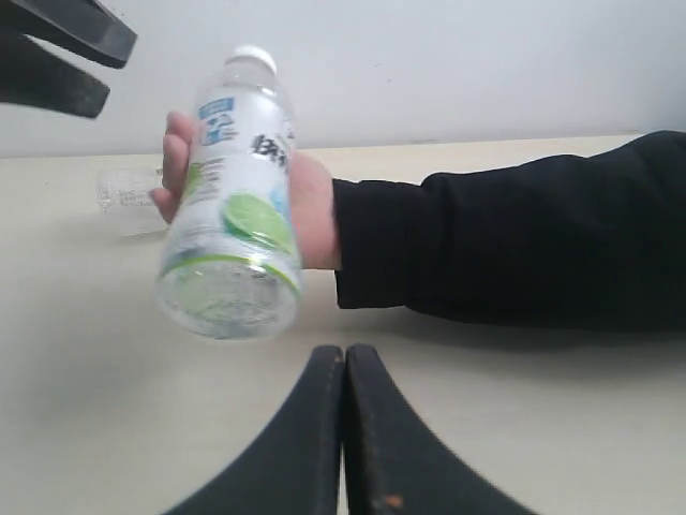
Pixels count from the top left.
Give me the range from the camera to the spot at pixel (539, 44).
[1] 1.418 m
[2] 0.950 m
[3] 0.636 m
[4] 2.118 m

3

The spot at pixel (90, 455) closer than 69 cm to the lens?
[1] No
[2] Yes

2

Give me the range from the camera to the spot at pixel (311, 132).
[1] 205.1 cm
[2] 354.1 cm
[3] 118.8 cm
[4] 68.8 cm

4

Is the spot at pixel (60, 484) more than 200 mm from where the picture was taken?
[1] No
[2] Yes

2

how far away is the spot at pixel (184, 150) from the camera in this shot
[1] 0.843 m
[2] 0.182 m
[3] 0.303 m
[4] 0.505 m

3

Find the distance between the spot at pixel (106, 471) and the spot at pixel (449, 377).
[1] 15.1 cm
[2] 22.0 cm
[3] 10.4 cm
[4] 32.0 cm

2

